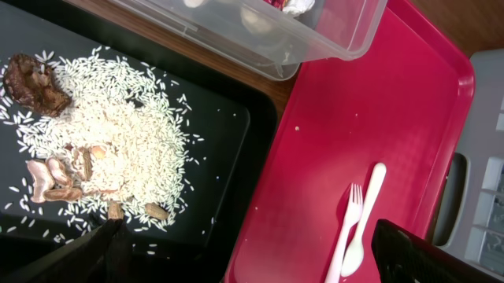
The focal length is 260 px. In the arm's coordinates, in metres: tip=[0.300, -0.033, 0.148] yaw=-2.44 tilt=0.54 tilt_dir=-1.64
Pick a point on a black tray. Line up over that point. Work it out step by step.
Black tray: pixel (233, 115)
Spot straight below the gripper: (186, 165)
Gap right in the picture ≈ 0.046 m
Gap up in the picture ≈ 0.048 m
Picture right, in the arm's axes = (cos(yaw), sin(yaw)) = (cos(-2.44), sin(-2.44)) = (-0.764, -0.645)
Picture up, in the arm's axes = (-sin(yaw), cos(yaw)) = (0.645, -0.764)
Move = gap right × picture right + gap up × picture up = 0.046 × (-0.764, -0.645) + 0.048 × (0.645, -0.764) = (-0.004, -0.066) m
Target = tip + move = (0.300, -0.033) + (-0.004, -0.066) = (0.296, -0.099) m
Distance to move = √((-0.004)² + (-0.066)²) = 0.066 m
Lined up already (within 0.02 m)? 0.066 ≥ 0.02, so no
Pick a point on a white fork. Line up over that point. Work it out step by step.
White fork: pixel (354, 209)
Spot straight below the gripper: (186, 165)
Gap right in the picture ≈ 0.212 m
Gap up in the picture ≈ -0.069 m
Picture right, in the arm's axes = (cos(yaw), sin(yaw)) = (cos(-2.44), sin(-2.44)) = (-0.764, -0.645)
Picture up, in the arm's axes = (-sin(yaw), cos(yaw)) = (0.645, -0.764)
Move = gap right × picture right + gap up × picture up = 0.212 × (-0.764, -0.645) + (-0.069) × (0.645, -0.764) = (-0.206, -0.084) m
Target = tip + move = (0.300, -0.033) + (-0.206, -0.084) = (0.094, -0.117) m
Distance to move = √((-0.206)² + (-0.084)²) = 0.222 m
Lined up already (within 0.02 m)? 0.222 ≥ 0.02, so no
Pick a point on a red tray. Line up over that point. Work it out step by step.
Red tray: pixel (379, 106)
Spot straight below the gripper: (186, 165)
Gap right in the picture ≈ 0.247 m
Gap up in the picture ≈ 0.065 m
Picture right, in the arm's axes = (cos(yaw), sin(yaw)) = (cos(-2.44), sin(-2.44)) = (-0.764, -0.645)
Picture up, in the arm's axes = (-sin(yaw), cos(yaw)) = (0.645, -0.764)
Move = gap right × picture right + gap up × picture up = 0.247 × (-0.764, -0.645) + 0.065 × (0.645, -0.764) = (-0.147, -0.209) m
Target = tip + move = (0.300, -0.033) + (-0.147, -0.209) = (0.153, -0.242) m
Distance to move = √((-0.147)² + (-0.209)²) = 0.256 m
Lined up already (within 0.02 m)? 0.256 ≥ 0.02, so no
